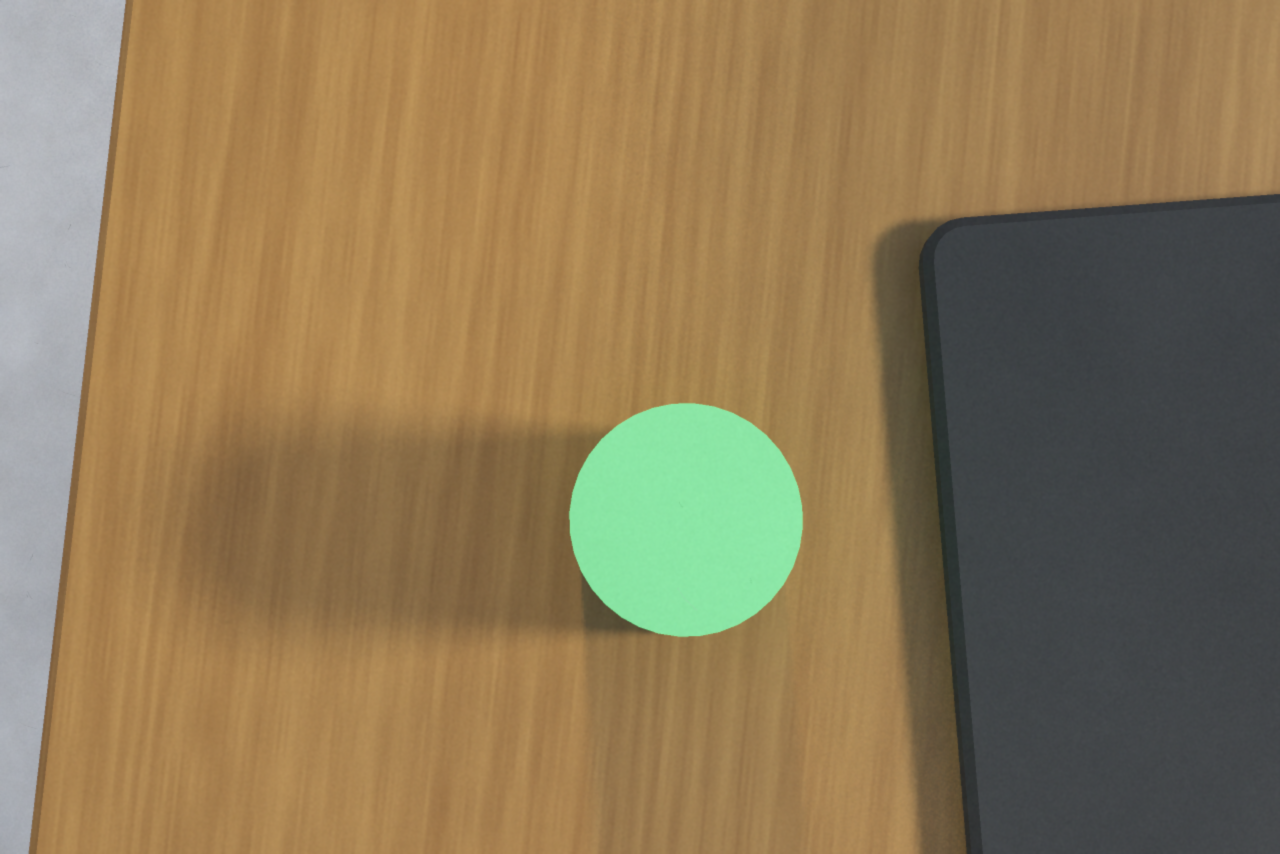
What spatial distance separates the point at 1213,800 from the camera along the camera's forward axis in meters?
0.530

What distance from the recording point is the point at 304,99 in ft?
1.808

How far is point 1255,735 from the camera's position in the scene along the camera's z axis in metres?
0.531

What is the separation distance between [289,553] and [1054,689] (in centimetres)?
15.3

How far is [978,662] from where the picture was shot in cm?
53.2

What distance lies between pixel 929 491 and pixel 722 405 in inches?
1.76

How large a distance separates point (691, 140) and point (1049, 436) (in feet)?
0.306

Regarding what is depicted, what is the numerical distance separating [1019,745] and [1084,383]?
0.072 meters

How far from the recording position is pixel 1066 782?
53.0cm

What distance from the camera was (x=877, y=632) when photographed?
0.544 meters

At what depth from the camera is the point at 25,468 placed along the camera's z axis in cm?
124.2

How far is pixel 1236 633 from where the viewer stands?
1.746 feet

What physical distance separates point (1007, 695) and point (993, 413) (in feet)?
0.181

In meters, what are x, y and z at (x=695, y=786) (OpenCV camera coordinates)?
(0.011, 0.071, 0.542)

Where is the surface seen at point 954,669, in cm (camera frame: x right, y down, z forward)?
(6.2, 4.8, 53.7)

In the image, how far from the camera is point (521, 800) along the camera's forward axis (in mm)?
542

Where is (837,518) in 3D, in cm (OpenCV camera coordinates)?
(3.9, 1.8, 54.6)

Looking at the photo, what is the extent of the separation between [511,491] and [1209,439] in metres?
0.138
